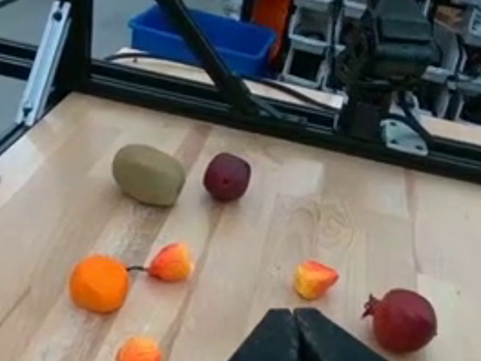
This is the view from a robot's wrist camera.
The dark red fruit at [226, 172] lies at roughly 0.565 meters from the camera.
In reality, the dark red fruit at [226, 172] is 0.042 meters wide.
The estimated width of the brown-green oval fruit at [146, 170] is 0.068 meters.
Along the camera's viewing axis, the brown-green oval fruit at [146, 170] is 0.542 meters out.
